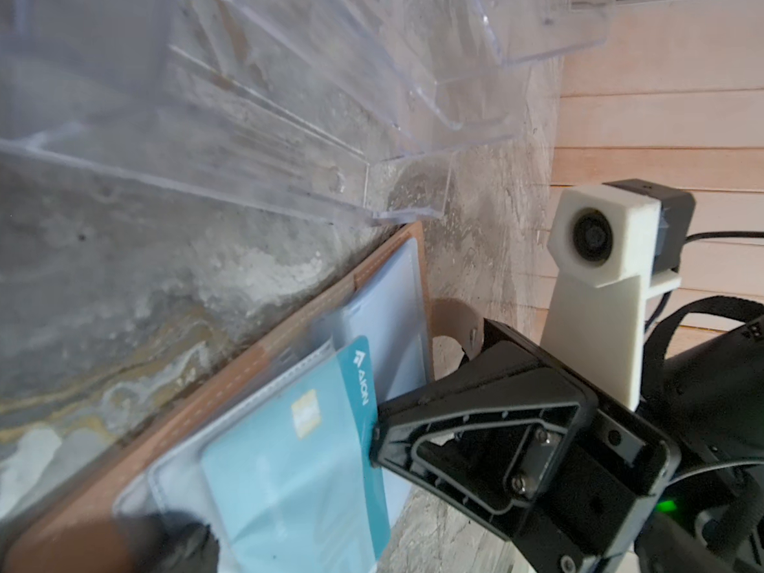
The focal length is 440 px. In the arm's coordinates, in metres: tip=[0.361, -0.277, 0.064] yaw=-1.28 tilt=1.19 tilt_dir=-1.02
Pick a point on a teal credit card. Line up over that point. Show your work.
Teal credit card: pixel (295, 484)
Where the gripper would land: (270, 486)
Error right in the image ~ 0.009 m
Error up in the image ~ -0.006 m
Image right, in the arm's axes = (cos(yaw), sin(yaw)) = (cos(-1.28), sin(-1.28)) = (0.287, -0.958)
Image up, in the arm's axes = (-sin(yaw), cos(yaw)) = (0.958, 0.287)
Move = error right * image right + error up * image up = 0.009 * (0.287, -0.958) + (-0.006) * (0.958, 0.287) = (-0.003, -0.010) m
New position = tip + move = (0.361, -0.277) + (-0.003, -0.010) = (0.358, -0.287) m
Length of the move = sqrt((-0.003)**2 + (-0.010)**2) = 0.010 m
Lined up before moving (within 0.02 m)? 0.010 < 0.02, so yes
